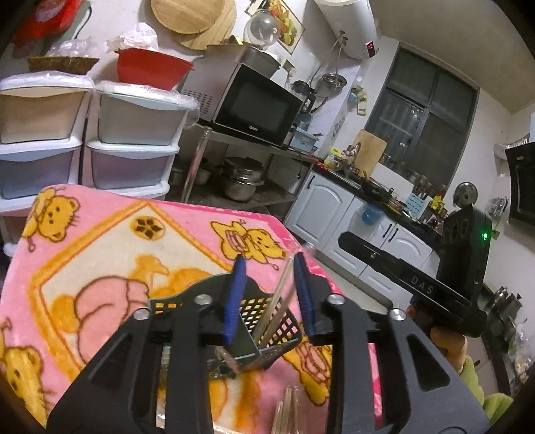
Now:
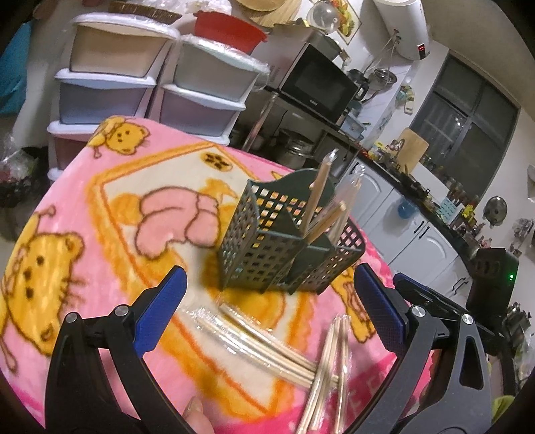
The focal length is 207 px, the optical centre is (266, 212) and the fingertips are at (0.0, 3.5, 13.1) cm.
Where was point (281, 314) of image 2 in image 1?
[224, 401]
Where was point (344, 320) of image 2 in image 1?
[296, 391]
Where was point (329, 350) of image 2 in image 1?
[279, 427]
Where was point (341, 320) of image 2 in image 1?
[293, 391]
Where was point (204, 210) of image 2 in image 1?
[134, 301]
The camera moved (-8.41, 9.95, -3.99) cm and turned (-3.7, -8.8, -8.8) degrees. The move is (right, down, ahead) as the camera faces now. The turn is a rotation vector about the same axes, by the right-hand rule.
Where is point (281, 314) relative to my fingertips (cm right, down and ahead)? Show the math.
In image 1: (224, 401)
Lens distortion: too large to triangulate
Depth by eye ≈ 25.4 cm
Right of the camera ≈ 1.9 cm
Down from the camera ≈ 13.7 cm
Offset = (right, down, depth) - fingertips = (1.9, 13.7, 25.4) - (0.0, 3.5, 13.1) = (1.9, 10.2, 12.3) cm
Between the fingers? no
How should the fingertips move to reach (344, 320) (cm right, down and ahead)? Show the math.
In image 1: (296, 391)
Lens distortion: too large to triangulate
Depth by eye ≈ 28.2 cm
Right of the camera ≈ 12.4 cm
Down from the camera ≈ 17.2 cm
Offset = (right, down, depth) - fingertips = (12.4, 17.2, 28.2) - (0.0, 3.5, 13.1) = (12.4, 13.7, 15.1) cm
Between the fingers? no
